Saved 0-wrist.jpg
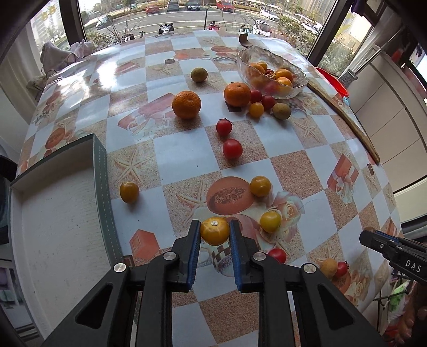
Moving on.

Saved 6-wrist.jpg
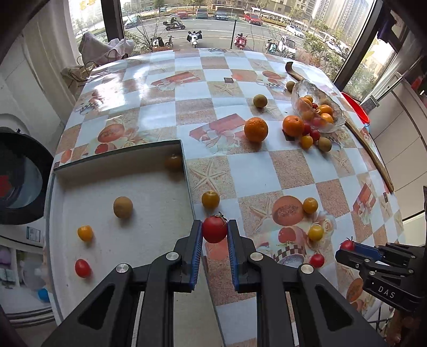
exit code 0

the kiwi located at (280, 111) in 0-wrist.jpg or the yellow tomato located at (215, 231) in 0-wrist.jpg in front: the yellow tomato
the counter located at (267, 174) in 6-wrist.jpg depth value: 0.222 m
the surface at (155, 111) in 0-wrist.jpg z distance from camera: 0.203 m
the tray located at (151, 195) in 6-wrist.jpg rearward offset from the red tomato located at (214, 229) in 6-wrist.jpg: 0.078 m
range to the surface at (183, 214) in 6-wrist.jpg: 0.188 m
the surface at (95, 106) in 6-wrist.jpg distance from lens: 0.254 m
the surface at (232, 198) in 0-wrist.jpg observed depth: 0.173 m
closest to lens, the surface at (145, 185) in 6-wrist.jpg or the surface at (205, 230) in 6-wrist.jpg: the surface at (205, 230) in 6-wrist.jpg
